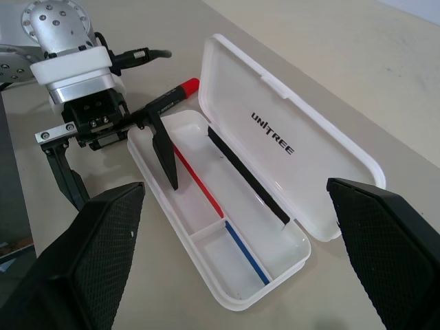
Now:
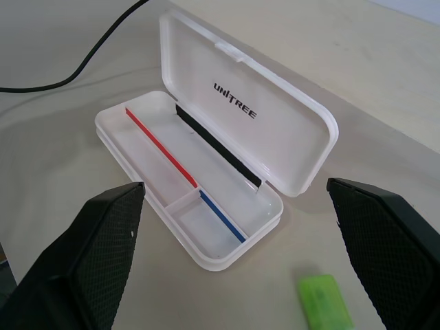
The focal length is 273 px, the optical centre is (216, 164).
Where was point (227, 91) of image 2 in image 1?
[265, 122]
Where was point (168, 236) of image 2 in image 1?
[189, 266]
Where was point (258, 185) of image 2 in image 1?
[285, 222]
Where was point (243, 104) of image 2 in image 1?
[280, 138]
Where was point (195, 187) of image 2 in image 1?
[222, 217]
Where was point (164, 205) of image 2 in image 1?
[189, 233]
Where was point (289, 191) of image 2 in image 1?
[319, 235]
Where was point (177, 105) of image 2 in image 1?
[209, 127]
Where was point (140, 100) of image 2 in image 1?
[174, 118]
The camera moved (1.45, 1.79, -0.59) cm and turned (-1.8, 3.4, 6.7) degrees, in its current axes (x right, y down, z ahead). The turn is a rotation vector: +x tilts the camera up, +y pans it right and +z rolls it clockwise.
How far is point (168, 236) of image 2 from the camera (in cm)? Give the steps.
Same point in image 1: (189, 266)
Lens distortion: small
Without the rotation = (189, 266) rotated by (1.8, -3.4, -6.7) degrees = (185, 260)
Disparity in y = 260 - 236 = 24 px
Pixels from centre = 260 - 164 = 96 px
Depth = (focal length · move down - pixels from centre · move ahead) / disparity = (273 · 1.79 - 96 · (-0.59)) / 24 = (488.67 - (-56.64)) / 24 = 545.31 / 24 = 22.7 cm
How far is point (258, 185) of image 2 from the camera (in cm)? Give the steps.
Same point in image 1: (285, 222)
Lens distortion: small
Without the rotation = (285, 222) rotated by (1.8, -3.4, -6.7) degrees = (273, 205)
Disparity in y = 205 - 185 = 20 px
Pixels from centre = 205 - 164 = 41 px
Depth = (focal length · move down - pixels from centre · move ahead) / disparity = (273 · 1.79 - 41 · (-0.59)) / 20 = (488.67 - (-24.19)) / 20 = 512.86 / 20 = 25.6 cm
